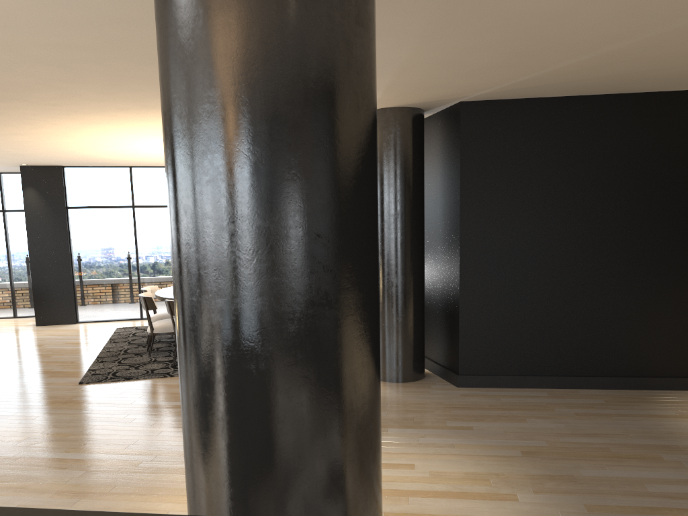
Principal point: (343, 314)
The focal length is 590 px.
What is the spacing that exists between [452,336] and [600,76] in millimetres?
2639

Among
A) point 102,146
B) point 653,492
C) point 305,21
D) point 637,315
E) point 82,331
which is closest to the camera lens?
point 305,21

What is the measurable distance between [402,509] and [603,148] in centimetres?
388

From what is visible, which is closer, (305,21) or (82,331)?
(305,21)

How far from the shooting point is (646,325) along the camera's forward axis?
18.3 feet

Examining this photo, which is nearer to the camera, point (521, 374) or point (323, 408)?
point (323, 408)

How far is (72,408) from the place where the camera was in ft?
18.0

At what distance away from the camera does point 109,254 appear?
1058 centimetres

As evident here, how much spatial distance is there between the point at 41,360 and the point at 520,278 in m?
5.94

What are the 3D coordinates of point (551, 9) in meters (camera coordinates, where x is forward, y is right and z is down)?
(3.17, 1.11, -1.64)

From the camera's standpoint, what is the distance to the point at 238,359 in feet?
6.84

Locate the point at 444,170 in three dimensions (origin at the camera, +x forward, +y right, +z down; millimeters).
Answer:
(5935, 1005, -1446)

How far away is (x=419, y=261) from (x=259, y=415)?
414cm

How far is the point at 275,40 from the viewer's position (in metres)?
1.97

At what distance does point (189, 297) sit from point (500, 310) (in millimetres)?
4196

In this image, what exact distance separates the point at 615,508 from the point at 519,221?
9.81 ft

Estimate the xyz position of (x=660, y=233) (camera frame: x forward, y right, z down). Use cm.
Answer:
(545, 291, -75)

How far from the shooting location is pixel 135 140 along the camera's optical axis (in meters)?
7.49

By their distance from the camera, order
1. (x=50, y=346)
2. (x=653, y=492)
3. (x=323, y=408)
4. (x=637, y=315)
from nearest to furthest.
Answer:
1. (x=323, y=408)
2. (x=653, y=492)
3. (x=637, y=315)
4. (x=50, y=346)

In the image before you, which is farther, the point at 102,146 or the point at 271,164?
the point at 102,146

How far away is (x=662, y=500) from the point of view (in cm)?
344

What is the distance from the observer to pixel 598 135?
5393 mm

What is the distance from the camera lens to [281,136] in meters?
2.02
